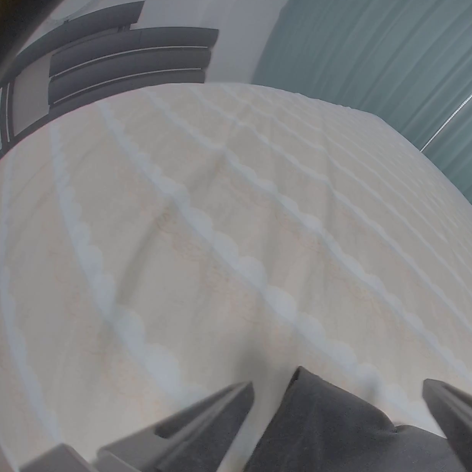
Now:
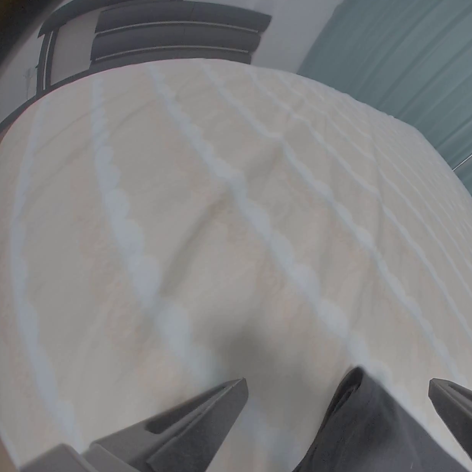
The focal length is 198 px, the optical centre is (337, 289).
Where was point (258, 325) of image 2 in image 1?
[205, 319]
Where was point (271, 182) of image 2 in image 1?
[213, 189]
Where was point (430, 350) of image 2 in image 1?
[400, 325]
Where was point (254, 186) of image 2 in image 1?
[196, 195]
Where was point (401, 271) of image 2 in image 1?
[358, 251]
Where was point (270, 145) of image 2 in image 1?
[212, 155]
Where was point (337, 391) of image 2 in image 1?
[294, 375]
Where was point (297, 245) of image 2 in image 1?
[240, 241]
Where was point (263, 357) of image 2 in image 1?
[212, 348]
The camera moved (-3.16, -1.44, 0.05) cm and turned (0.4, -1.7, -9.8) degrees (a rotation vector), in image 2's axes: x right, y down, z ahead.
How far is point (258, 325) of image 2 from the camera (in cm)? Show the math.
Match in image 1: (205, 319)
Lens distortion: too large to triangulate
Depth ~ 10.1 cm
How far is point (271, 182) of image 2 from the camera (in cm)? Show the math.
Match in image 1: (213, 189)
Lens distortion: too large to triangulate
Depth ~ 14.2 cm
